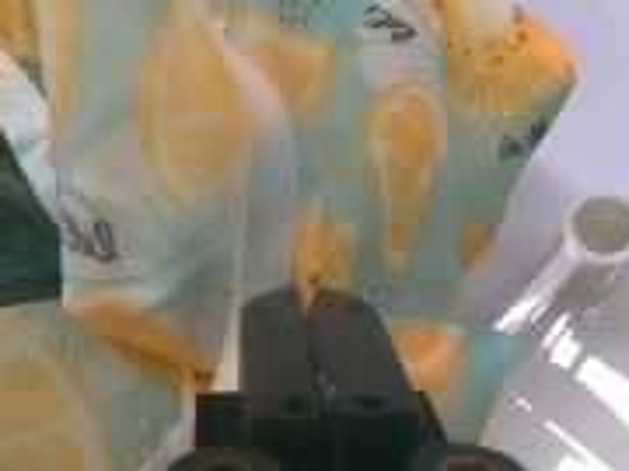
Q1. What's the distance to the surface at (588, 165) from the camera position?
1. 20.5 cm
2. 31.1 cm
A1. 1

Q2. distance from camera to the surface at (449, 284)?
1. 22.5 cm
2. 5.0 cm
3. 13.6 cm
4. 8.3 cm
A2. 3

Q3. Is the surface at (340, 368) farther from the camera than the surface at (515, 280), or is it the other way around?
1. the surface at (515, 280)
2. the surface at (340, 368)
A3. 1

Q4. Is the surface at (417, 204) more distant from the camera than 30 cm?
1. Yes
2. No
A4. 2

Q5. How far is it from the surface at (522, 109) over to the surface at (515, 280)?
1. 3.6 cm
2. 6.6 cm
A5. 2

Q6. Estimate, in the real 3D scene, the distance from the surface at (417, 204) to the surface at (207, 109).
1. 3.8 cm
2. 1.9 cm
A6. 1

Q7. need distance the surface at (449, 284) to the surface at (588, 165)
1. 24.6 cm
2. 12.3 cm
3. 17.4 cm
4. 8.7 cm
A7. 4

